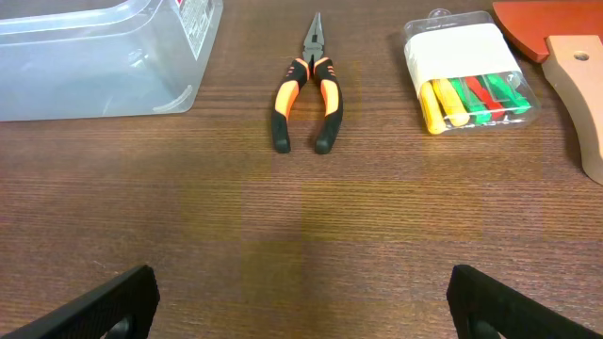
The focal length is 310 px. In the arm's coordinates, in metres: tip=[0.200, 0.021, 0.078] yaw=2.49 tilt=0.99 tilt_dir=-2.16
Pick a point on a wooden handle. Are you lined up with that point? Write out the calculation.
Wooden handle: pixel (572, 66)
Where the gripper would land if lowered straight down: (315, 315)
Gap right in the image: about 0.194 m
Gap up in the image: about 0.163 m
Image right, in the arm's axes = (cos(yaw), sin(yaw)) = (cos(2.49), sin(2.49)) = (-0.795, 0.606)
Image up, in the arm's axes = (-sin(yaw), cos(yaw)) = (-0.606, -0.795)
Move = gap right * image right + gap up * image up = 0.194 * (-0.795, 0.606) + 0.163 * (-0.606, -0.795) = (-0.253, -0.012) m
Goal = tip + move = (0.200, 0.021) + (-0.253, -0.012) = (-0.053, 0.009) m
Distance to move = sqrt((-0.253)^2 + (-0.012)^2) = 0.253 m
Lined up (within 0.02 m)? 0.253 >= 0.02, so no
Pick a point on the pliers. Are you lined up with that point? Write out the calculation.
Pliers: pixel (315, 66)
Where the gripper would land if lowered straight down: (315, 315)
Gap right in the image: about 0.005 m
Gap up in the image: about 0.188 m
Image right, in the arm's axes = (cos(yaw), sin(yaw)) = (cos(2.49), sin(2.49)) = (-0.795, 0.606)
Image up, in the arm's axes = (-sin(yaw), cos(yaw)) = (-0.606, -0.795)
Move = gap right * image right + gap up * image up = 0.005 * (-0.795, 0.606) + 0.188 * (-0.606, -0.795) = (-0.118, -0.146) m
Goal = tip + move = (0.200, 0.021) + (-0.118, -0.146) = (0.082, -0.125) m
Distance to move = sqrt((-0.118)^2 + (-0.146)^2) = 0.188 m
Lined up (within 0.02 m)? 0.188 >= 0.02, so no
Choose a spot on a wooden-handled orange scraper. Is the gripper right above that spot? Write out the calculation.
Wooden-handled orange scraper: pixel (553, 28)
Where the gripper would land if lowered straight down: (315, 315)
Gap right in the image: about 0.201 m
Gap up in the image: about 0.210 m
Image right, in the arm's axes = (cos(yaw), sin(yaw)) = (cos(2.49), sin(2.49)) = (-0.795, 0.606)
Image up, in the arm's axes = (-sin(yaw), cos(yaw)) = (-0.606, -0.795)
Move = gap right * image right + gap up * image up = 0.201 * (-0.795, 0.606) + 0.210 * (-0.606, -0.795) = (-0.287, -0.045) m
Goal = tip + move = (0.200, 0.021) + (-0.287, -0.045) = (-0.087, -0.024) m
Distance to move = sqrt((-0.287)^2 + (-0.045)^2) = 0.291 m
Lined up (within 0.02 m)? 0.291 >= 0.02, so no
